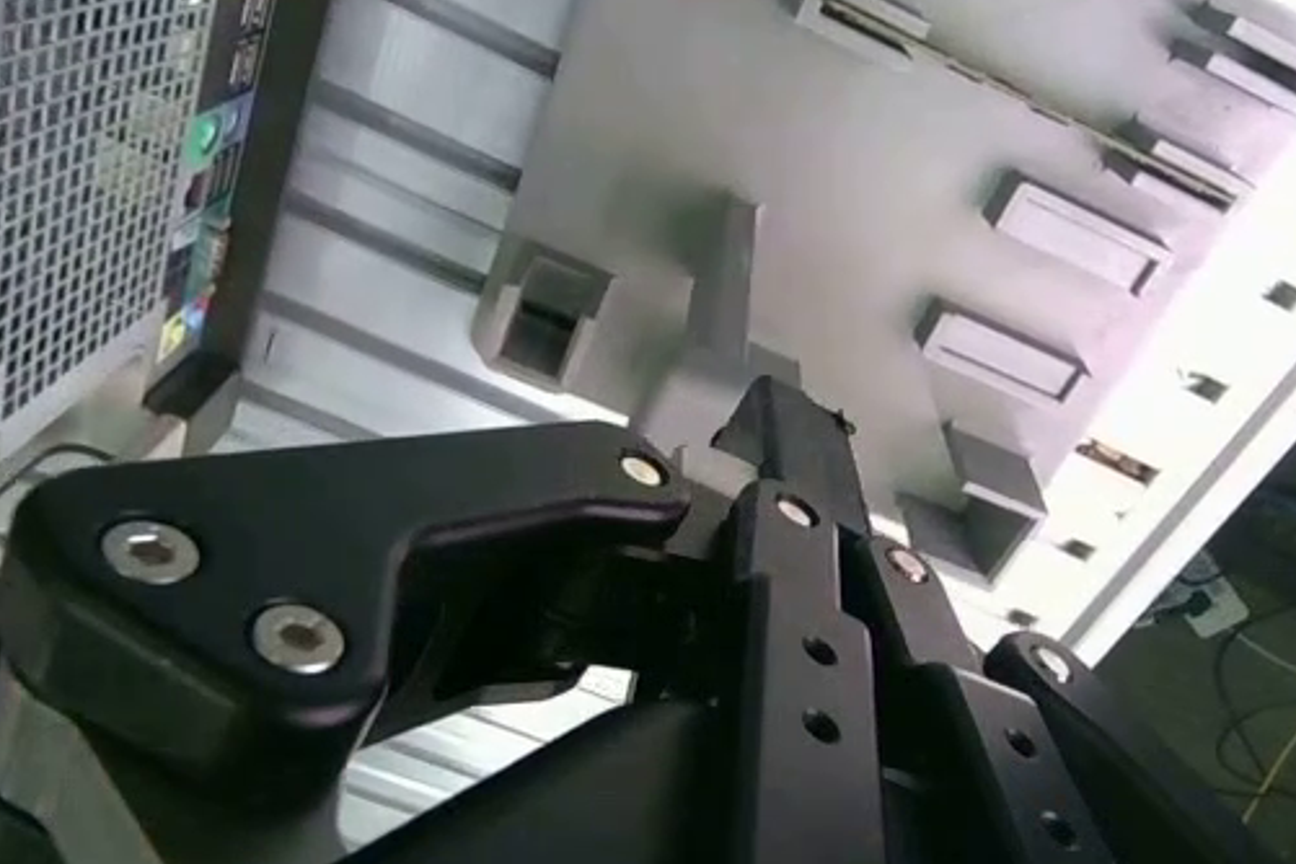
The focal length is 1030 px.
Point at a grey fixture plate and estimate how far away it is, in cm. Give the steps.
Location: (694, 97)
Opposite edges: (568, 45), (1185, 278)
Size in pixels = √((1185 - 568)² + (278 - 45)²) = 660 px
Physical size ≈ 21.3 cm
Distance from the camera = focal length × physical size / size in pixels = 1030 × 21.3 / 660 = 33.2 cm
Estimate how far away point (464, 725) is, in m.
0.472
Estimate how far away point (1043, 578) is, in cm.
41.7
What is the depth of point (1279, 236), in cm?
34.0
